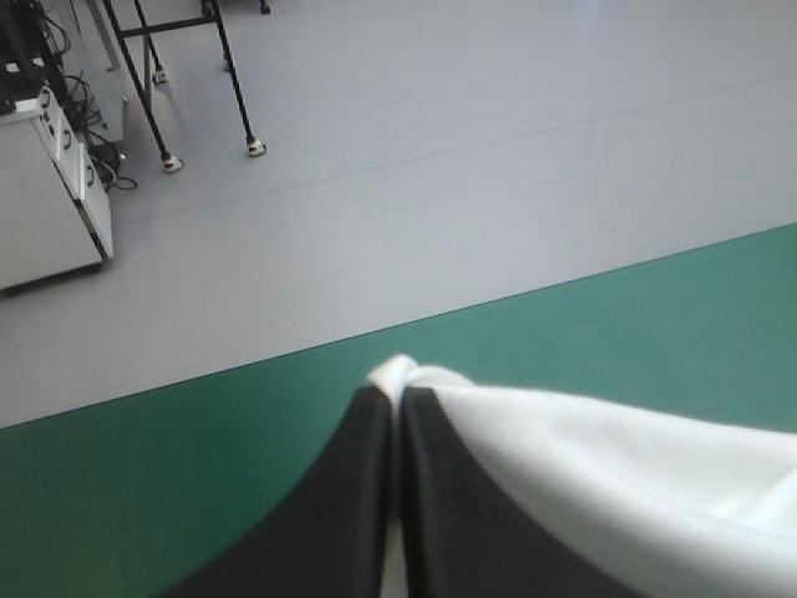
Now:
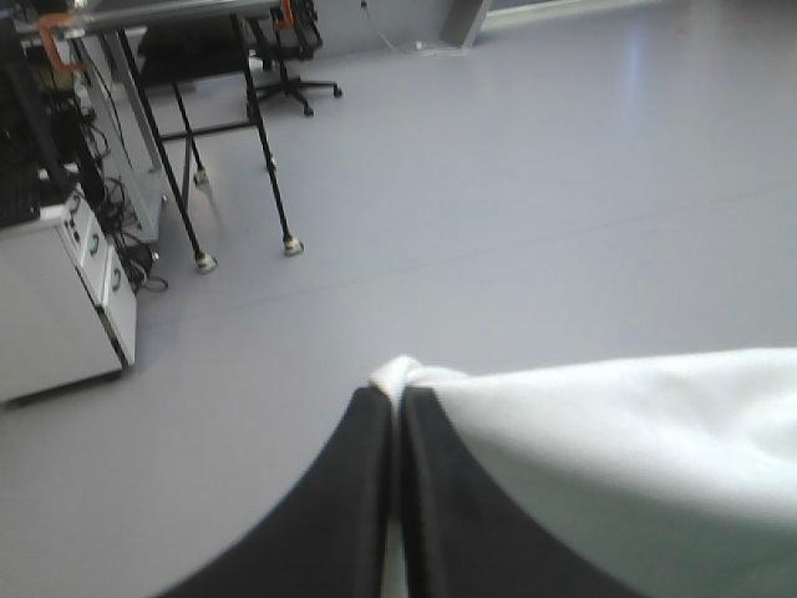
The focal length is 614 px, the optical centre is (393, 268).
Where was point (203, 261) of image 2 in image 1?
[169, 161]
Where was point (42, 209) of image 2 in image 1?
[17, 103]
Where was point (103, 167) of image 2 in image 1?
[64, 64]
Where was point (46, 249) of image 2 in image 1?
[24, 143]
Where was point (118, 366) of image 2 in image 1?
[99, 260]
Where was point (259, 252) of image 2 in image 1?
[224, 151]
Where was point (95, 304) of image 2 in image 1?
[73, 197]
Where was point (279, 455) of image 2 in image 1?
[253, 327]
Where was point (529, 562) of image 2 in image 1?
on the gripper
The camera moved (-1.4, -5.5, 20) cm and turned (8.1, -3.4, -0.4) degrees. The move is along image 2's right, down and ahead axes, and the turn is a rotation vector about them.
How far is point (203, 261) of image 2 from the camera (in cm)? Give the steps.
Same point in image 1: (169, 161)
Lens distortion: small
Without the rotation = (169, 161) rotated by (-8.1, 3.4, 0.4) degrees = (213, 249)
Shift in y = 249 - 261 = -12 px
Pixels from centre = 249 - 268 = -19 px
Depth = (focal length * move down - pixels from centre * move ahead) / shift = (614 * (-5.5) - (-19) * 20) / (-12) = (-3377 - (-380)) / (-12) = -2997 / (-12) = 249.8 cm
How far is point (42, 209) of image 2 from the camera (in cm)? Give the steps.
Same point in image 1: (17, 103)
Lens distortion: small
Without the rotation = (17, 103) rotated by (-8.1, 3.4, 0.4) degrees = (75, 195)
Shift in x = 75 - 42 = 33 px
Pixels from centre = 75 - 393 = -318 px
Depth = (focal length * move right - pixels from centre * move ahead) / shift = (614 * (-1.4) - (-318) * 20) / 33 = (-859.6 - (-6360)) / 33 = 5500.4 / 33 = 166.7 cm
